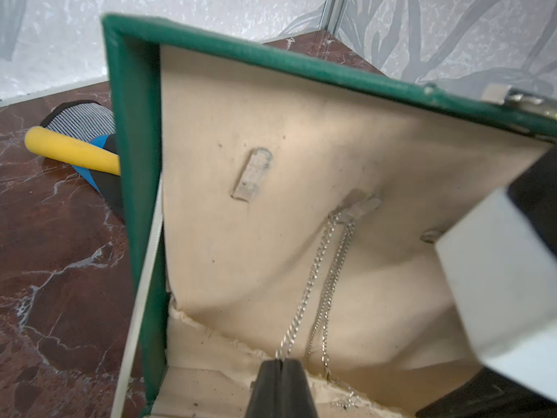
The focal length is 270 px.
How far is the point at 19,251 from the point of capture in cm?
22.9

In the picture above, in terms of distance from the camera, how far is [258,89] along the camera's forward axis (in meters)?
0.084

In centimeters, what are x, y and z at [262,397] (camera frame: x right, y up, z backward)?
(-0.5, -4.9, -7.4)

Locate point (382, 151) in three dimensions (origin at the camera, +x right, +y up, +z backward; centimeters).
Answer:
(3.5, 1.8, -9.2)

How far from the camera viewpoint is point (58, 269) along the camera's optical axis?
22.6cm

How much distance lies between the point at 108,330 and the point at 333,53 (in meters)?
0.544

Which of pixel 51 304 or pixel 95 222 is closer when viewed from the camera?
pixel 51 304

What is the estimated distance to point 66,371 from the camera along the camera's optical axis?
0.190 meters

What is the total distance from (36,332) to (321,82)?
9.98 inches

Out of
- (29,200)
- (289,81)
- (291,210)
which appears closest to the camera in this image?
(289,81)

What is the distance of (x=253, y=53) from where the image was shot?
0.069 meters

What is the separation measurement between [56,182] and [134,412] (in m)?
0.212

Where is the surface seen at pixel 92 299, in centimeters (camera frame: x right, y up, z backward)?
(-14.9, -6.8, -21.9)

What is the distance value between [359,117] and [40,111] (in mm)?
378

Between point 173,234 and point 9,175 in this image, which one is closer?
point 173,234

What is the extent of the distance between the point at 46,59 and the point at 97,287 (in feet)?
0.965

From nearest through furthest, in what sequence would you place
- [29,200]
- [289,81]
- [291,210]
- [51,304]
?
1. [289,81]
2. [291,210]
3. [51,304]
4. [29,200]

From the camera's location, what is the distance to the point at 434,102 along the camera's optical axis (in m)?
0.072

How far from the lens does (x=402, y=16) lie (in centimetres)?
53.4

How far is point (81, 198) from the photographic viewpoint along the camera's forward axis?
0.266 m

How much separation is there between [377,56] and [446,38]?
13.6 cm

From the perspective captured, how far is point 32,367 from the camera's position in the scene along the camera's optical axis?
0.616ft

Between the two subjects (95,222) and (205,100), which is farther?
(95,222)
